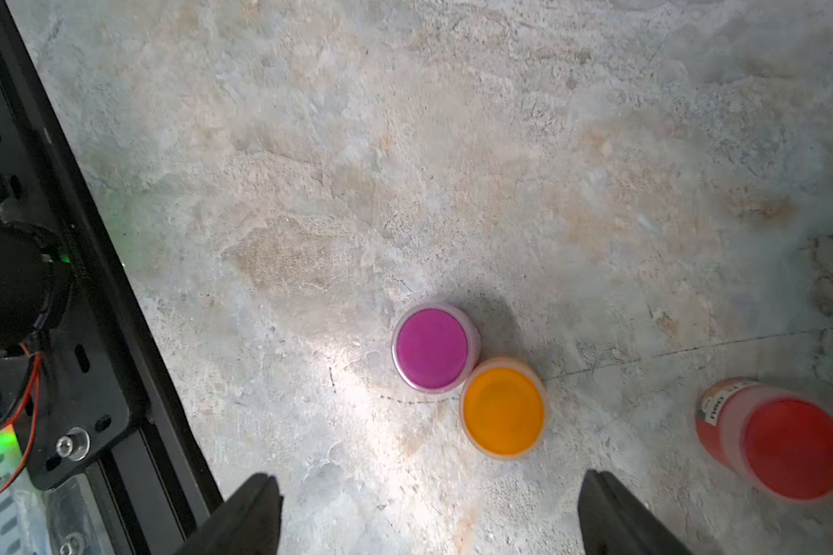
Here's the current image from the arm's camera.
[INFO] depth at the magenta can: 6 in
